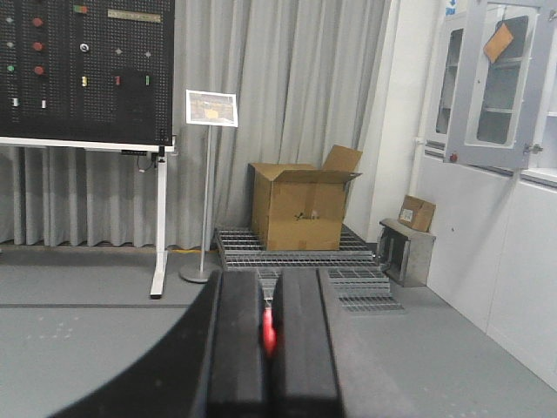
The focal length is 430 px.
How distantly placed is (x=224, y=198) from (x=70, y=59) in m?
1.409

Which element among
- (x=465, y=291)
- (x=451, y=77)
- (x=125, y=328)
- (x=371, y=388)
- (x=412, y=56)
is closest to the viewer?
(x=371, y=388)

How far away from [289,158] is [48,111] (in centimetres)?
161.9

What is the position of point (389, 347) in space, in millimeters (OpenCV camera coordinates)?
(575, 762, 2079)

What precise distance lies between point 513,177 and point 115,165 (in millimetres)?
2312

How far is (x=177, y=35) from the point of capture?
2.714m

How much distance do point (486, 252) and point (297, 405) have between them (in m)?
2.550

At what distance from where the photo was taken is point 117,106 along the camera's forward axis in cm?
215.4

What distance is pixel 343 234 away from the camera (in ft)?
10.094

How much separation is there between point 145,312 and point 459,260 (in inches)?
70.53

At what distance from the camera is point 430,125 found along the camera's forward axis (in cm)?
289.1

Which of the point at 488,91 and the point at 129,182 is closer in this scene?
the point at 488,91

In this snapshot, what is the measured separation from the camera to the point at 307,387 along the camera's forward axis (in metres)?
0.074

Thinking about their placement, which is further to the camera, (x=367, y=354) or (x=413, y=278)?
(x=413, y=278)

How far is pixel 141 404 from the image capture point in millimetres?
66

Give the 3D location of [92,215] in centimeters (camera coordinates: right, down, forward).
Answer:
(-117.3, 17.2, 285.4)

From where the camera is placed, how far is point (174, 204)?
9.790 ft

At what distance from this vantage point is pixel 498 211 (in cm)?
225.8

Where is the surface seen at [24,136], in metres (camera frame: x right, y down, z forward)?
(-1.188, -0.259, 2.095)

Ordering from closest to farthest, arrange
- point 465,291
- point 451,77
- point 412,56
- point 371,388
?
point 371,388
point 465,291
point 451,77
point 412,56

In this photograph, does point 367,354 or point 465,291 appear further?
point 465,291

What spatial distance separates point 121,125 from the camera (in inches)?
85.67

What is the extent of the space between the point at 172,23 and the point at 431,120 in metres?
1.765
